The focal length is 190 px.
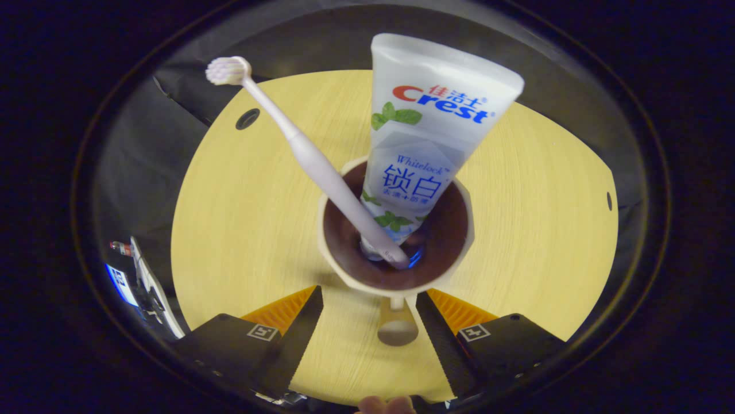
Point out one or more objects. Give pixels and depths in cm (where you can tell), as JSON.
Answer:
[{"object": "white toothbrush", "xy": [304, 152]}, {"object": "wooden desk", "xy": [241, 218], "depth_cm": 25.3}, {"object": "white toothpaste tube", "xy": [428, 138]}, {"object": "cream cup", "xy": [447, 244]}]

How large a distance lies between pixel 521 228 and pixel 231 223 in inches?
19.18

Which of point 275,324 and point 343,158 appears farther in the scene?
point 343,158

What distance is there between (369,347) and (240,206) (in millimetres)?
325

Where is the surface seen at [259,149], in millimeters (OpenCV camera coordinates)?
(-196, -126, 272)

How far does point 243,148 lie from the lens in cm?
27.8

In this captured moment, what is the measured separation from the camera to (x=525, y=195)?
233mm

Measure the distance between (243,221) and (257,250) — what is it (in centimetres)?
6.0

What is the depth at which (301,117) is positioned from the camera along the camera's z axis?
286 millimetres

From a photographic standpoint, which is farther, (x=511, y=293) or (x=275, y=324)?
(x=511, y=293)

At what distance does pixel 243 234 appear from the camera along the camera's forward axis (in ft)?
0.821

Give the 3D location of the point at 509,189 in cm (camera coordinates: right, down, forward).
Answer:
(22.9, -4.1, 23.6)

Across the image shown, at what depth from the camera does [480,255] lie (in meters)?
0.221

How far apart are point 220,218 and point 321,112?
286mm

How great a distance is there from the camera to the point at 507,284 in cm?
21.0

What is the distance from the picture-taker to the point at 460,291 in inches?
8.42

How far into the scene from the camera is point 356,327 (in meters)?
0.208
